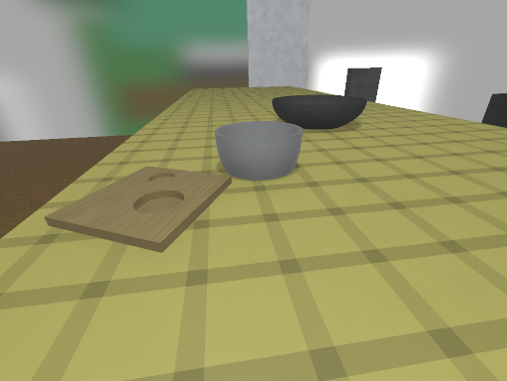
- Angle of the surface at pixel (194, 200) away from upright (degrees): 89
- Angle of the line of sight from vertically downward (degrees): 64
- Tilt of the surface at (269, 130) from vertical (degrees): 3
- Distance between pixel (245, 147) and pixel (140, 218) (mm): 119
